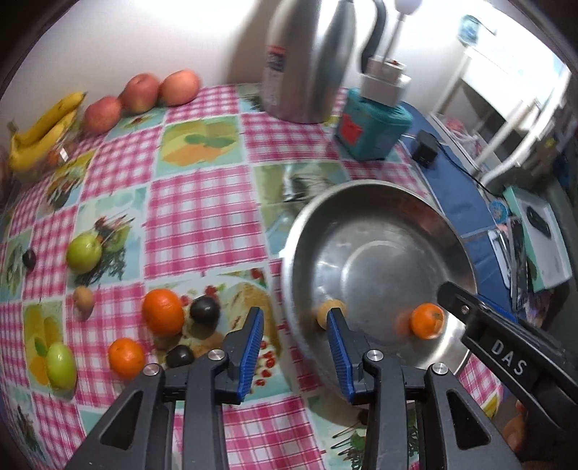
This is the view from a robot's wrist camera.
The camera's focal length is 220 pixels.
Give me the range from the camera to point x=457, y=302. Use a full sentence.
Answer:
The range from the camera to point x=457, y=302 is 4.6 inches.
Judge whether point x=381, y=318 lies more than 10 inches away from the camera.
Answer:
no
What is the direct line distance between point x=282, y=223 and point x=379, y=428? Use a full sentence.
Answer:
Point x=282, y=223 and point x=379, y=428 are 7.8 inches apart.
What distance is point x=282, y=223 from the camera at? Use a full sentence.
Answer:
Seen from the camera, point x=282, y=223 lies at a depth of 8.7 inches.
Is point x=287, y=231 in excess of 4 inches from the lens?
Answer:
yes
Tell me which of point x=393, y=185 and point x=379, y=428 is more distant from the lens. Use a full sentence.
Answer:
Of point x=393, y=185 and point x=379, y=428, the more distant from the viewpoint is point x=393, y=185.
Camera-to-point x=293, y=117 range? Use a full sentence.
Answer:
Relative to the camera, point x=293, y=117 sits at a depth of 11.3 inches.
